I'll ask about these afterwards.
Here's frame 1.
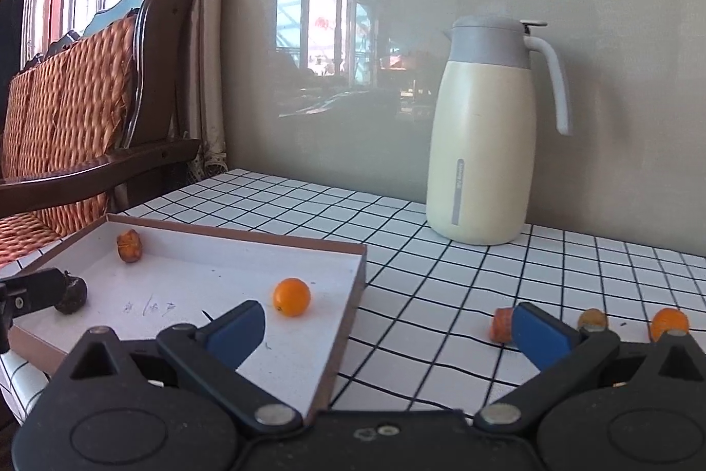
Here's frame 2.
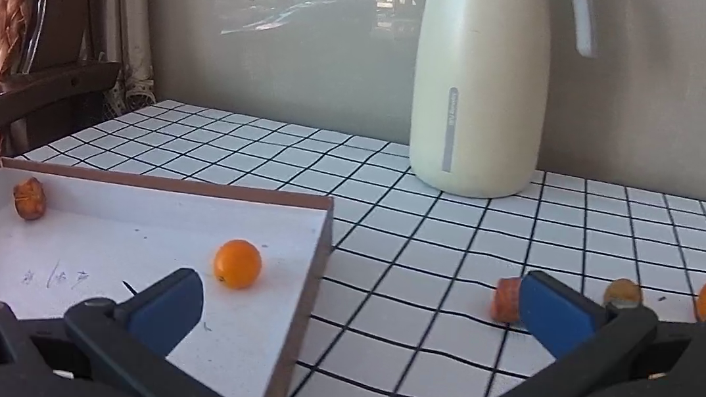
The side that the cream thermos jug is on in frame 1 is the right.
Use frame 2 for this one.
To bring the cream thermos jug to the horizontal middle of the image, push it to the left.
